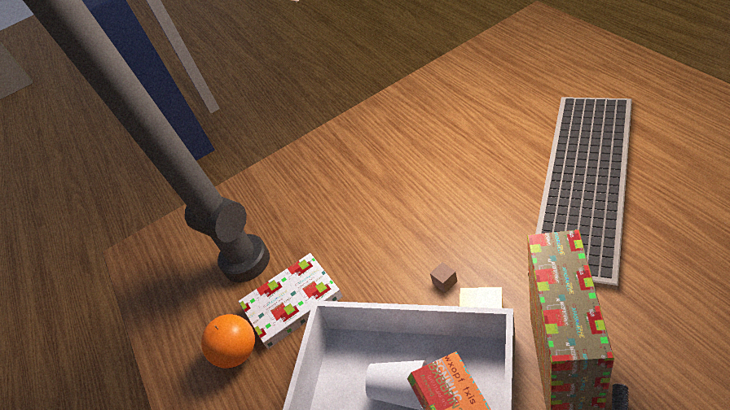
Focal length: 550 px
Prompt: The box seen at [567, 324] is how far from the camera?
(A) 38 centimetres
(B) 60 centimetres
Response: (B)

Prompt: How far from the camera would you say the cup seen at [393, 382] is?
(A) 75 centimetres
(B) 123 centimetres
(C) 202 centimetres
(D) 46 centimetres
Response: (A)

Prompt: For the log: distance between the box seen at [567, 324] and pixel [70, 347]?
(A) 187 centimetres
(B) 726 centimetres
(C) 1430 centimetres
(D) 368 centimetres
Response: (A)

Prompt: How far off is pixel [670, 45] from whoever took this picture?
(A) 473 centimetres
(B) 223 centimetres
Response: (B)

Prompt: How far off is pixel [217, 93] from whoever took this picture?
(A) 149 centimetres
(B) 281 centimetres
Response: (B)

